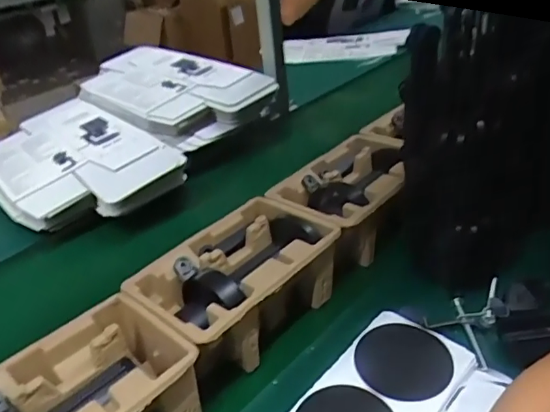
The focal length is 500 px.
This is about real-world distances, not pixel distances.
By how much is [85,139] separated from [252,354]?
60.1 centimetres

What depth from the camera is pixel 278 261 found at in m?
0.543

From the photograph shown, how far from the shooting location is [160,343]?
1.607 feet

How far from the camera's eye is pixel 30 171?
0.912 meters

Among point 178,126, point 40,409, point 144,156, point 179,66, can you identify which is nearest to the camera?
point 40,409

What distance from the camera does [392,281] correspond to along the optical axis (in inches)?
25.74

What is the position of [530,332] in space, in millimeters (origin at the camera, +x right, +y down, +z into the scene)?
(274, 136, 538)

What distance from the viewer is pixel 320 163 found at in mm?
719

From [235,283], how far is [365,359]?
15.6 cm

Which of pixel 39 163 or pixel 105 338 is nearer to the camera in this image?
pixel 105 338

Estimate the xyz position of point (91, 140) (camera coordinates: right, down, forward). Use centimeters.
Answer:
(-35.0, -12.5, 93.8)

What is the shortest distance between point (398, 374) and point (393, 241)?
0.183m

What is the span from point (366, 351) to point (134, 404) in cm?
23.9

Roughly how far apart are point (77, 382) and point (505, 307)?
46.9 centimetres

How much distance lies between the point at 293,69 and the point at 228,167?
568 millimetres

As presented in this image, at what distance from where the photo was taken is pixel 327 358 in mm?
568

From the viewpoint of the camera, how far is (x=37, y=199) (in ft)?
2.715

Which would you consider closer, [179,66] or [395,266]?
[395,266]

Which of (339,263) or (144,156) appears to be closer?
(339,263)

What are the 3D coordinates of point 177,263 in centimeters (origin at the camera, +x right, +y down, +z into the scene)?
(-11.2, 6.6, 57.0)

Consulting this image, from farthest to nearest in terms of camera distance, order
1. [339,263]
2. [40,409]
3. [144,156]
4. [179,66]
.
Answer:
[179,66] > [144,156] > [339,263] > [40,409]

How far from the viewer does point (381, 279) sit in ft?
2.154

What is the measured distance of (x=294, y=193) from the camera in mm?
666
